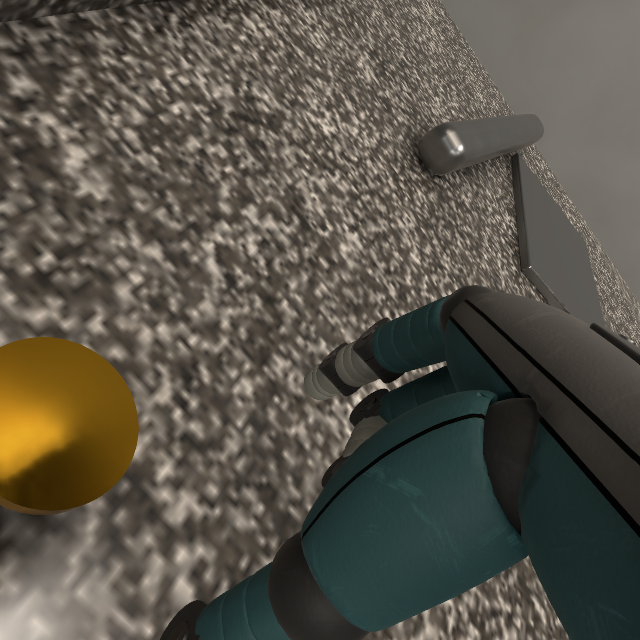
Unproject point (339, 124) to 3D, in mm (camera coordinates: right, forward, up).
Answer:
(18, 512, 177)

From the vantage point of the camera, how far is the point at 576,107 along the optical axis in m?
1.890

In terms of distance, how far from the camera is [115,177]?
29.3 centimetres

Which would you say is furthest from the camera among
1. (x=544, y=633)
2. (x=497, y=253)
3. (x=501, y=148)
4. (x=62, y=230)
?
(x=501, y=148)

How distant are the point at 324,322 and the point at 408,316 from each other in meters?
0.233

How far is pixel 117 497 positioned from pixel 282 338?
13.8 centimetres

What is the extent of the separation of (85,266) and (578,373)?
23.2 cm

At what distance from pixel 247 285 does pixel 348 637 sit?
10.19 inches

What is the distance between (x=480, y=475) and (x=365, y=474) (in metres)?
0.017

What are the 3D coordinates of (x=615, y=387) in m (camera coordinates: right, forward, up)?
(0.037, 0.070, -0.008)

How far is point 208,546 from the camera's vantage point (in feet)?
0.796

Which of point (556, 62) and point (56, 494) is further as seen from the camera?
point (556, 62)

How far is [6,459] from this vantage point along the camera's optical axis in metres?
0.161

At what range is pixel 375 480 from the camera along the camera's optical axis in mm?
80

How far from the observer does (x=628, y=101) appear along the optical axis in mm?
1829

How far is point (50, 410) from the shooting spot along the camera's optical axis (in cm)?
17.3

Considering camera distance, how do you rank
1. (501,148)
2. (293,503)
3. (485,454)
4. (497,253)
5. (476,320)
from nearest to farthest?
(485,454) < (476,320) < (293,503) < (497,253) < (501,148)

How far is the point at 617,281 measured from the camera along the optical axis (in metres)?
1.128

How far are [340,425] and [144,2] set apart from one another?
11.92 inches

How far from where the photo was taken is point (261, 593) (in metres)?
0.092

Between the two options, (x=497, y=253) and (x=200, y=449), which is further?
(x=497, y=253)

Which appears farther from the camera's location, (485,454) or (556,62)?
(556,62)

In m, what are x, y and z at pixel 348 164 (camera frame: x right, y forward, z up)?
(0.025, 0.491, 0.135)
